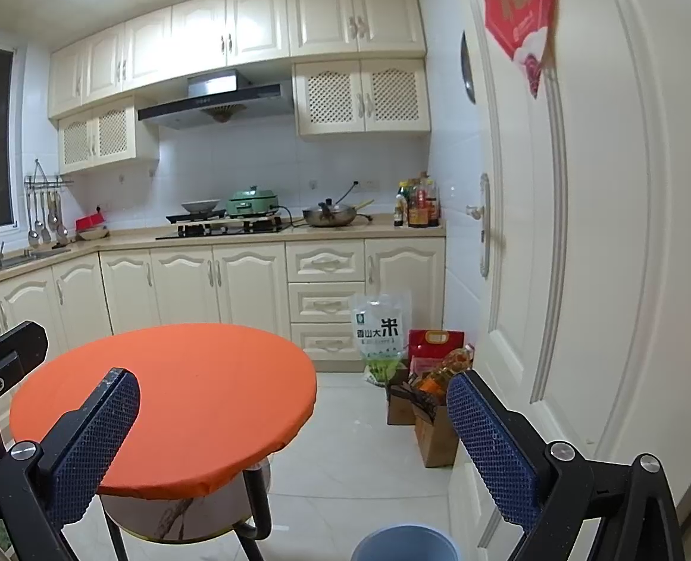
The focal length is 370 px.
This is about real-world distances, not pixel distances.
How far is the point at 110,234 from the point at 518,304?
2637 millimetres

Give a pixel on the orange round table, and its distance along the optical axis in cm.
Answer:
(177,404), 49.9 cm

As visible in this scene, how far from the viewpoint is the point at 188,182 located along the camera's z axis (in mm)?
2273

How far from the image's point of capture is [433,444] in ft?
3.988

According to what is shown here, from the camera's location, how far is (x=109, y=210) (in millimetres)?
2310

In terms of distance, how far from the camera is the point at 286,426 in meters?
0.468

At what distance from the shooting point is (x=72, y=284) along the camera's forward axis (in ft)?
5.288

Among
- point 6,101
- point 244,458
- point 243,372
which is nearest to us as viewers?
point 244,458

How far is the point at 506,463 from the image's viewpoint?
0.084 m

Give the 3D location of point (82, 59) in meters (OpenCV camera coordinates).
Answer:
(-1.749, -1.538, 1.683)

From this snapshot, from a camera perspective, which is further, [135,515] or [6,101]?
[6,101]

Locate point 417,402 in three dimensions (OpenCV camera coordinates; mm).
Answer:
(277, 451, 1297)

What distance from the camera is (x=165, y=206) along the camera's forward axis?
230.9 centimetres

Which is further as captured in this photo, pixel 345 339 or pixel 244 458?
pixel 345 339

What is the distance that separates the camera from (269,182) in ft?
7.422

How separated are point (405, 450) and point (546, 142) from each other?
126.2 centimetres

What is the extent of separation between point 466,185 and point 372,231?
1.888 feet

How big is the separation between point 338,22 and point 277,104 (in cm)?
60.8
